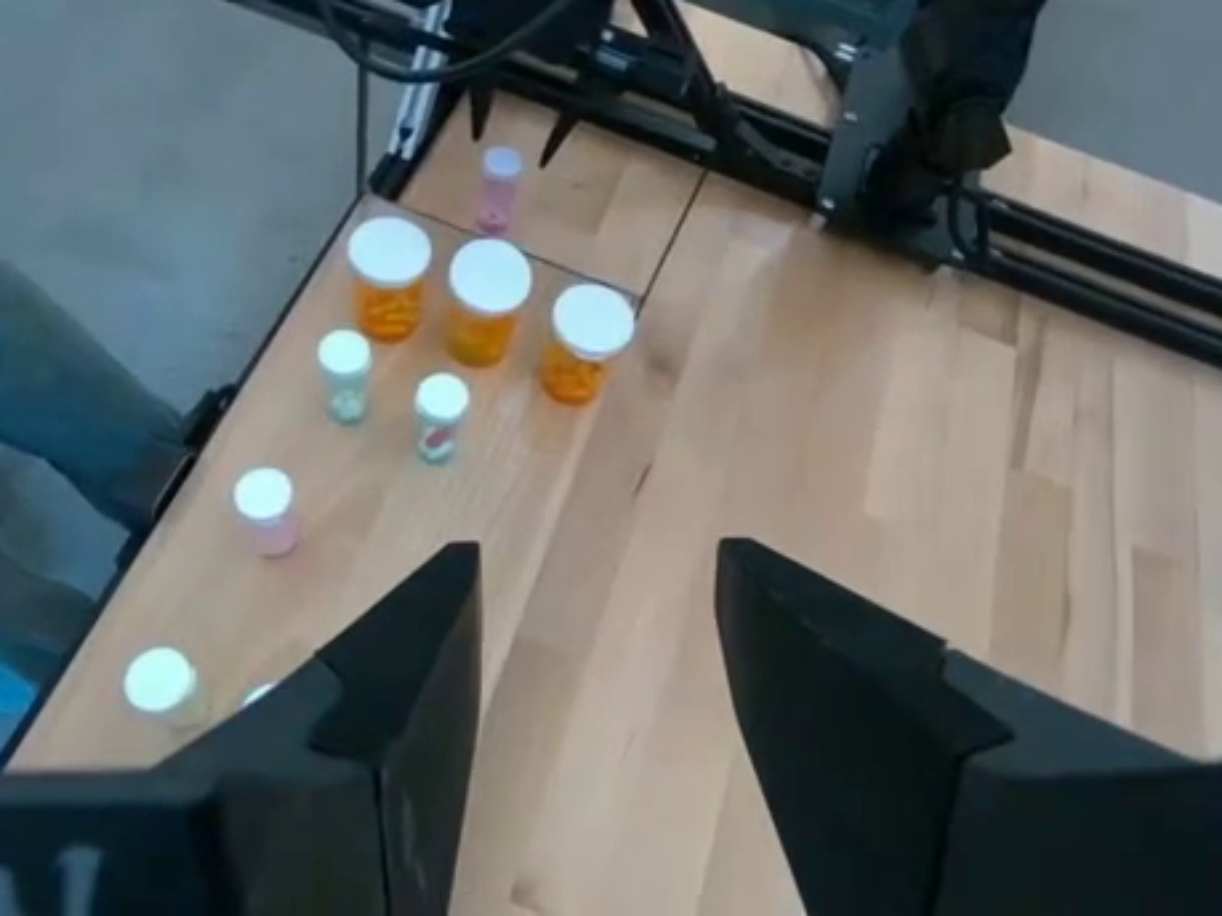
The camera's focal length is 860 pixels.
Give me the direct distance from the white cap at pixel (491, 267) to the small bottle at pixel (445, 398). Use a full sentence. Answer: The 3D distance between the white cap at pixel (491, 267) and the small bottle at pixel (445, 398) comes to 8.3 cm.
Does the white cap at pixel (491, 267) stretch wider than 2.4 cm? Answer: yes
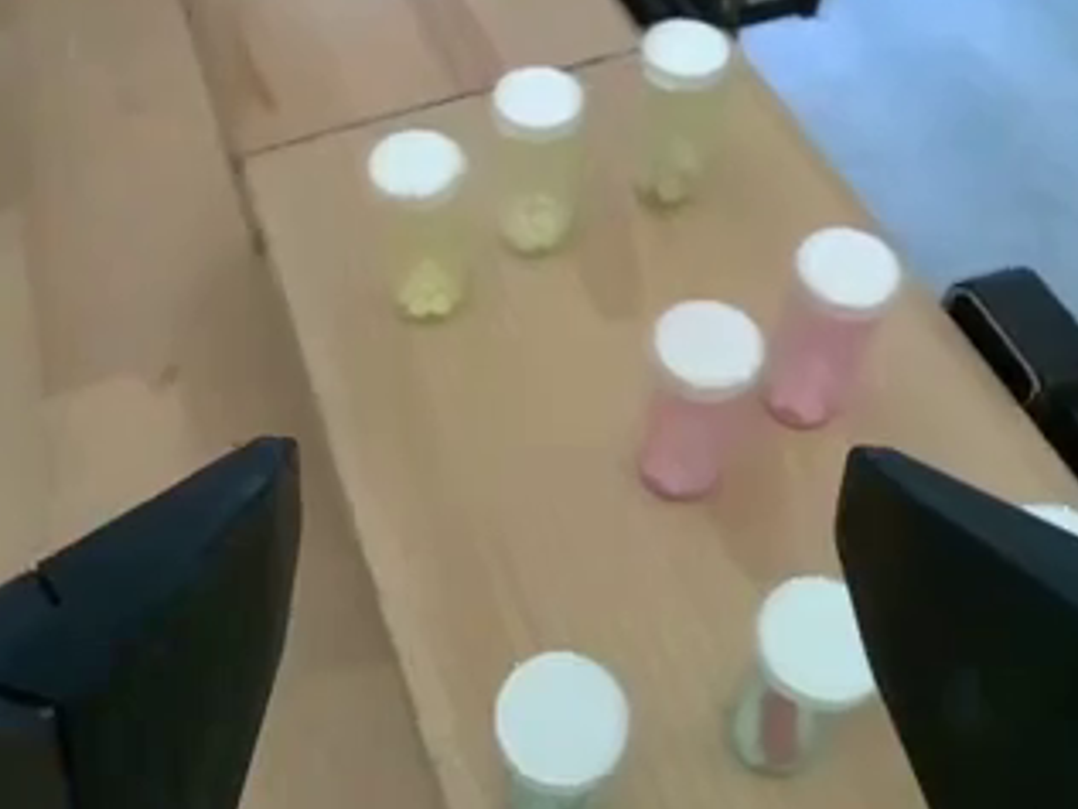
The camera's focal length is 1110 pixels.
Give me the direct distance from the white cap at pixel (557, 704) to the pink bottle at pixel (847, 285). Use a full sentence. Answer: The 3D distance between the white cap at pixel (557, 704) and the pink bottle at pixel (847, 285) comes to 13.1 cm.
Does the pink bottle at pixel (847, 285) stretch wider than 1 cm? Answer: yes
